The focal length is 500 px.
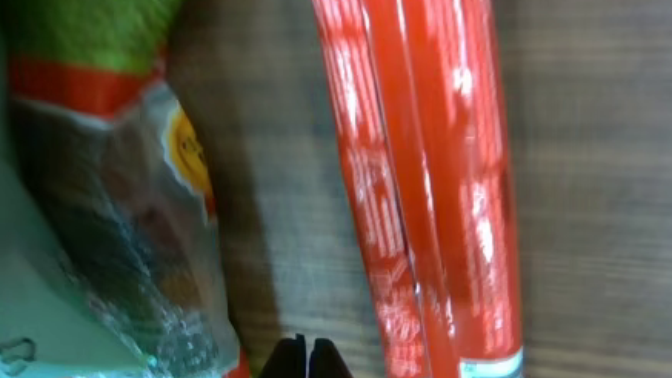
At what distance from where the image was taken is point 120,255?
96 mm

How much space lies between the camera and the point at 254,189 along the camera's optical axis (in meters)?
0.11

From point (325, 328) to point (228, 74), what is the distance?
6.6 centimetres

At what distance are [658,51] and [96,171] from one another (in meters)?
0.10

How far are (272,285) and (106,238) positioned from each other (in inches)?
1.70

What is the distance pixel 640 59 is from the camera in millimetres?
85

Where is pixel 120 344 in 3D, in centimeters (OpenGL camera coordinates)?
(-4.5, -3.3, -10.2)

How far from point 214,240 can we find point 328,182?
0.03 metres

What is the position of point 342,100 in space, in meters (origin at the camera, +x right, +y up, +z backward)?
(0.001, 0.015, -0.087)

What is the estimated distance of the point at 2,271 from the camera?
0.272 ft

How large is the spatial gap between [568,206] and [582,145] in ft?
0.04

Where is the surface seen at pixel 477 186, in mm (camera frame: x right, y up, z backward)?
(25, 0, -90)

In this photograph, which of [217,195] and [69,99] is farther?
[217,195]

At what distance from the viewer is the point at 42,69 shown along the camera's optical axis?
85mm

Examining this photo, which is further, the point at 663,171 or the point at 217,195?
the point at 217,195

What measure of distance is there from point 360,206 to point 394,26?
0.115ft

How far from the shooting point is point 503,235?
3.74 inches

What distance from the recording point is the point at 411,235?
97 millimetres

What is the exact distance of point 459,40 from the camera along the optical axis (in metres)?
0.08

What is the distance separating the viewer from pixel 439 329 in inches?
4.17

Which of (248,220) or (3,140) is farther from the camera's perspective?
(248,220)
